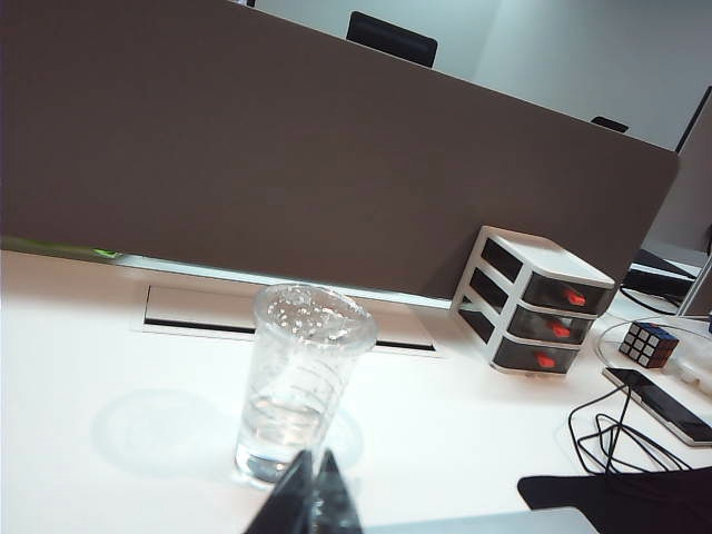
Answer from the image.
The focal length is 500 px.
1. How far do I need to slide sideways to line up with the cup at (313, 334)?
2.9 cm left
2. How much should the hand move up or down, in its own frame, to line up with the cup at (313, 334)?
12.9 cm down
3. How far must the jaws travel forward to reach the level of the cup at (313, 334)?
21.7 cm
